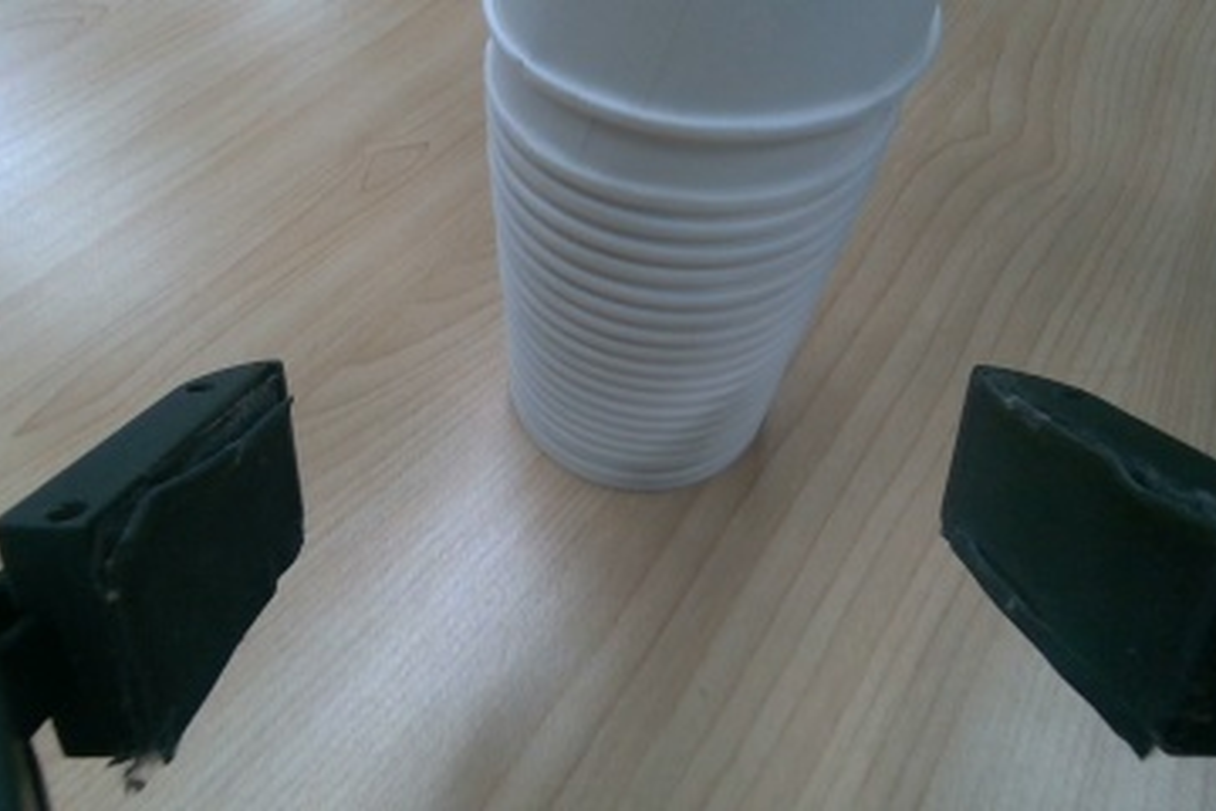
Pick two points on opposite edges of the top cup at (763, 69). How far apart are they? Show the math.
Actual span ~ 6.1 cm
Opposite edges: (525, 69), (923, 69)
Span in pixels = 923 - 525 = 398 px
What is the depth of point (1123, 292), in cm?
23.2
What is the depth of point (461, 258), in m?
0.23
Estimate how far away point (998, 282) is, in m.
0.23
